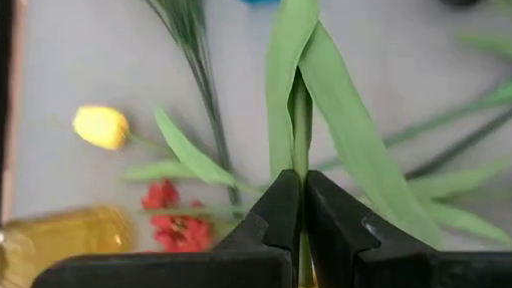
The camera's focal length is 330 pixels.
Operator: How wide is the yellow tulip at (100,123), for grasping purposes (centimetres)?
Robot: 3.5 centimetres.
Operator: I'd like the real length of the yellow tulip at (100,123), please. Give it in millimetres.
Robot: 50 millimetres.
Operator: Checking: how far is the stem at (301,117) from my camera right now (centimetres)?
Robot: 10.8 centimetres.
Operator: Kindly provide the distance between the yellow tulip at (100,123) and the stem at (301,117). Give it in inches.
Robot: 9.7 inches.
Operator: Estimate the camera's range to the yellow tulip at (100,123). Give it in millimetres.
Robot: 291 millimetres.
